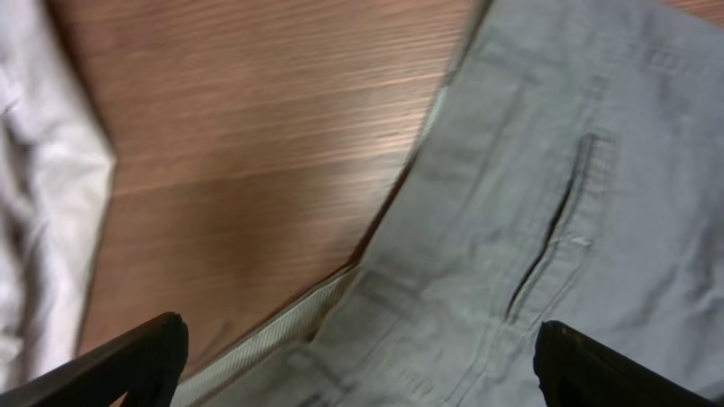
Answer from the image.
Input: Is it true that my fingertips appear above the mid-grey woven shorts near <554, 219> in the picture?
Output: no
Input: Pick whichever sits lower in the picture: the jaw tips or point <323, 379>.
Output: point <323, 379>
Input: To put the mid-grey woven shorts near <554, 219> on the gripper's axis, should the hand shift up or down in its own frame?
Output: down
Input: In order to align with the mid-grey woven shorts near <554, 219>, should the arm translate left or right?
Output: right
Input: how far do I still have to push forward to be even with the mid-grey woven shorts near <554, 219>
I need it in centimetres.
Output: 13.8
